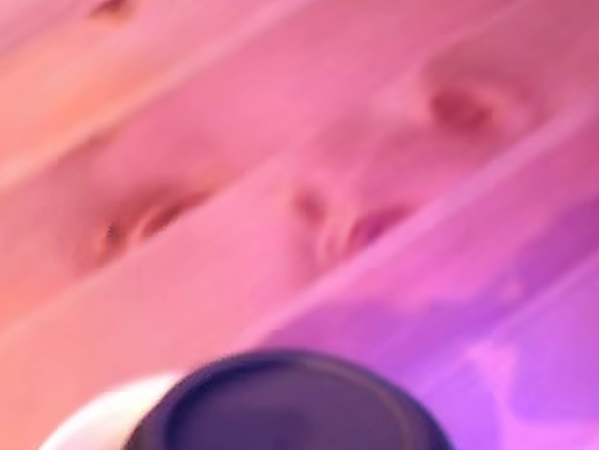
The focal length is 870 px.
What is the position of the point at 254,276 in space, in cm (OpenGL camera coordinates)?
(-1.5, -1.7, -29.3)

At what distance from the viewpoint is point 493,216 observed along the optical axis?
0.305 m

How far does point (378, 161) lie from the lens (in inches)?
12.23

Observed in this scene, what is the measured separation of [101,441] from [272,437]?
0.443 ft

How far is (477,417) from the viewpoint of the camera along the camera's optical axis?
0.913ft

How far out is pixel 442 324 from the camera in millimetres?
289

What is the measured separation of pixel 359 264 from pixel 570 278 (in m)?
0.070

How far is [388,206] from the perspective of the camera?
304mm

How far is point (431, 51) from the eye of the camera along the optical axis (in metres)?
0.328

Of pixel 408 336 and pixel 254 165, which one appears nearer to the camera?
pixel 408 336

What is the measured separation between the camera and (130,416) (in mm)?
205

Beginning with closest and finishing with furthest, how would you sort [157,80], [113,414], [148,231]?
[113,414] → [148,231] → [157,80]

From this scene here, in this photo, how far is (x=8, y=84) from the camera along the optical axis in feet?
1.035

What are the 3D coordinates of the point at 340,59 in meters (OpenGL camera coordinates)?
(0.015, 0.061, -0.326)

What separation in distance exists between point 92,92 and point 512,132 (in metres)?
0.152

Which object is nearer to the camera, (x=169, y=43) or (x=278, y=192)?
(x=278, y=192)

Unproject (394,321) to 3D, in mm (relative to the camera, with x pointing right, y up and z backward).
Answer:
(31, -32, -289)

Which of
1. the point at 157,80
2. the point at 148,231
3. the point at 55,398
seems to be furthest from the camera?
the point at 157,80

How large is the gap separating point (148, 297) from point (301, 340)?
5.3 cm

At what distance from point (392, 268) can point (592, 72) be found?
0.107m

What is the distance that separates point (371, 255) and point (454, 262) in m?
0.028

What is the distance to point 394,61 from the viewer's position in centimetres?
32.6
